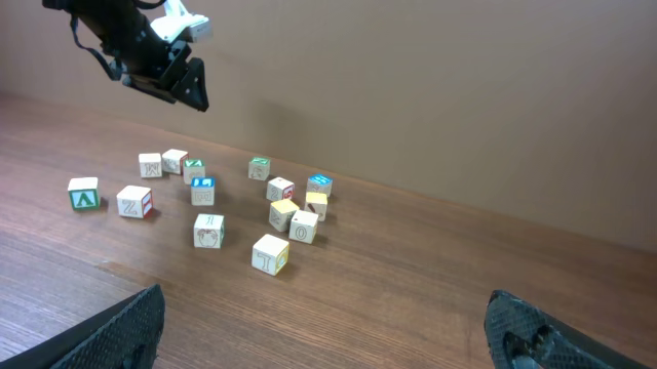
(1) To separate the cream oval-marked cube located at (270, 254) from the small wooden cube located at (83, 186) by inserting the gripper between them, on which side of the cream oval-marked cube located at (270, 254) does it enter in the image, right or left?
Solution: left
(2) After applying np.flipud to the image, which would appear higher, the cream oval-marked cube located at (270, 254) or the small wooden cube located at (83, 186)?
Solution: the cream oval-marked cube
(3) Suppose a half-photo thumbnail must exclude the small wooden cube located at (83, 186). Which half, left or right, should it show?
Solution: right
